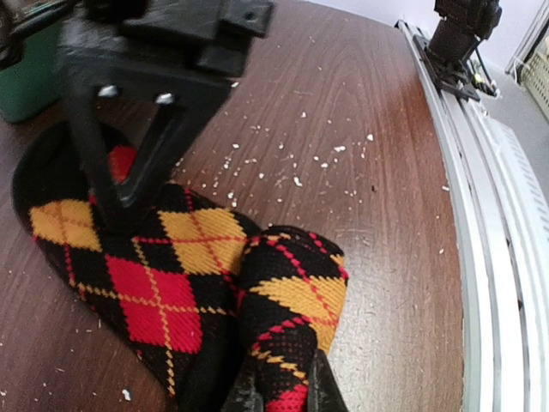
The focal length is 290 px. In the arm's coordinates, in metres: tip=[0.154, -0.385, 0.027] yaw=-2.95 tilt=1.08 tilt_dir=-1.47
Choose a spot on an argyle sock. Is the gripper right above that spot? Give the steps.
Argyle sock: pixel (165, 285)
Going straight down, the gripper lands at: (285, 361)
Error right in the picture ≈ -0.049 m
Error up in the picture ≈ 0.028 m
Picture right, in the arm's axes = (cos(yaw), sin(yaw)) = (cos(-2.95), sin(-2.95)) = (-0.982, -0.190)
Picture up, in the arm's axes = (-sin(yaw), cos(yaw)) = (0.190, -0.982)
Move = error right × picture right + error up × picture up = -0.049 × (-0.982, -0.190) + 0.028 × (0.190, -0.982) = (0.053, -0.018) m
Goal = tip + move = (0.154, -0.385) + (0.053, -0.018) = (0.207, -0.403) m
Length of the move = √(0.053² + (-0.018)²) = 0.056 m
Lined up (within 0.02 m)? 0.056 ≥ 0.02, so no
